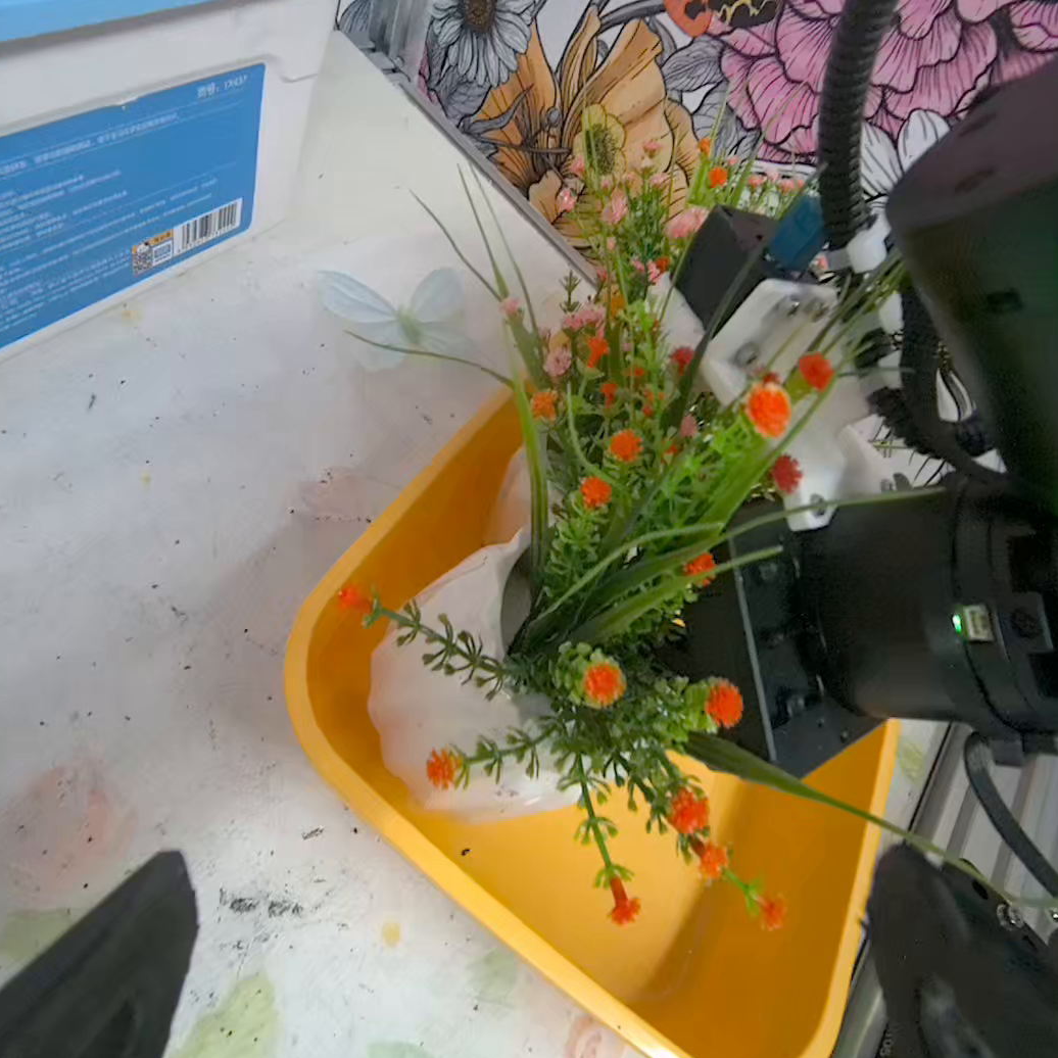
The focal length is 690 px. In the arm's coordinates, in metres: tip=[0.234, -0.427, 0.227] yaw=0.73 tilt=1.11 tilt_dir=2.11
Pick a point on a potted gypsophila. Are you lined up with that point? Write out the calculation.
Potted gypsophila: pixel (538, 716)
Spot straight below the gripper: (335, 969)
Gap right in the image ~ 0.030 m
Gap up in the image ~ 0.053 m
Image right, in the arm's axes = (cos(yaw), sin(yaw)) = (cos(0.73), sin(0.73)) = (0.745, 0.667)
Image up, in the arm's axes = (-sin(yaw), cos(yaw)) = (-0.667, 0.745)
Move = gap right * image right + gap up * image up = 0.030 * (0.745, 0.667) + 0.053 * (-0.667, 0.745) = (-0.013, 0.059) m
Goal = tip + move = (0.234, -0.427) + (-0.013, 0.059) = (0.221, -0.368) m
Length of the move = sqrt((-0.013)**2 + 0.059**2) = 0.060 m
Lined up (within 0.02 m)? 0.060 >= 0.02, so no
